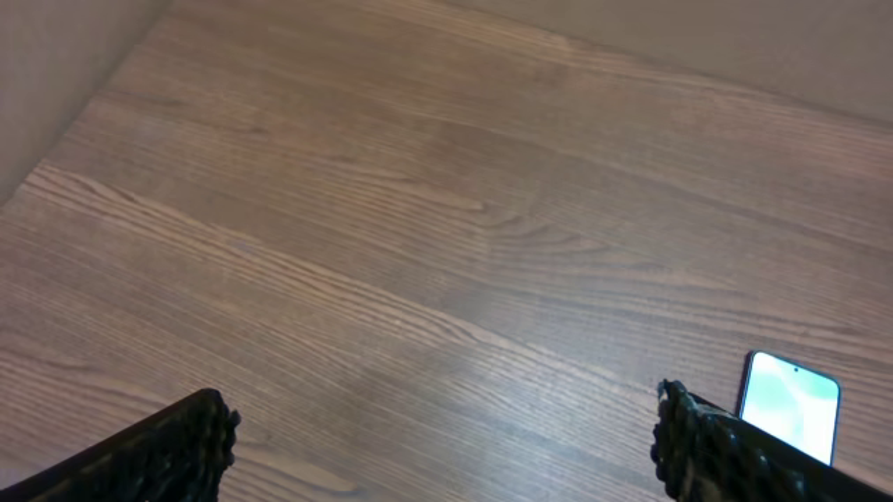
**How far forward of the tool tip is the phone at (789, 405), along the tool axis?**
About 21.9 centimetres

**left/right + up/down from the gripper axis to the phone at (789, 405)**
Right by 29.5 centimetres, down by 21.7 centimetres

